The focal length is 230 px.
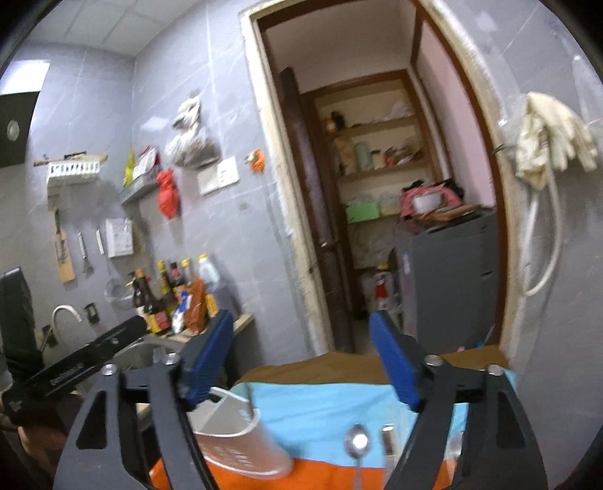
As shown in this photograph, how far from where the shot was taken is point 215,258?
81.9cm

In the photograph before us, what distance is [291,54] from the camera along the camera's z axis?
1.472m

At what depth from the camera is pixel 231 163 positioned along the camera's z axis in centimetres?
70.2

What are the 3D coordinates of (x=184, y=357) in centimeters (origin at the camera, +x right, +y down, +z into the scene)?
(-4.6, 4.3, 7.8)

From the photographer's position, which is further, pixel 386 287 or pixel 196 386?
pixel 386 287

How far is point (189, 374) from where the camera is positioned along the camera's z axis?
0.069 meters

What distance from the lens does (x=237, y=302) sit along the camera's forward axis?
82.9 centimetres

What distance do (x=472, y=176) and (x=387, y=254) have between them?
94.6 centimetres

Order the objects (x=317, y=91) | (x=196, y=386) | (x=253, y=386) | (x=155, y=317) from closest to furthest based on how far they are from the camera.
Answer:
(x=196, y=386)
(x=253, y=386)
(x=155, y=317)
(x=317, y=91)

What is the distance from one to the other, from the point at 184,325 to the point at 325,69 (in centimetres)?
217.0

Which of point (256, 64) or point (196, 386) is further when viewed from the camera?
point (256, 64)

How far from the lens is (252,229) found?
0.740 meters

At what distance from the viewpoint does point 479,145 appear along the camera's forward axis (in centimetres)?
79.4

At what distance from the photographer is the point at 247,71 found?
61.3 cm

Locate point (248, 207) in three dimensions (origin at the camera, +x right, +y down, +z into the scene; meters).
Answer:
(-0.165, -0.144, 0.726)

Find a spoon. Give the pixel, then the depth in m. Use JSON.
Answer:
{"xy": [357, 444], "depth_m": 0.226}

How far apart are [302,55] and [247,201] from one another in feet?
5.809

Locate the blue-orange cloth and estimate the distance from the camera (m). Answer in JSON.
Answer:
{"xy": [323, 406], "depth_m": 0.309}

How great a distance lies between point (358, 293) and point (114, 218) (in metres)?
1.877
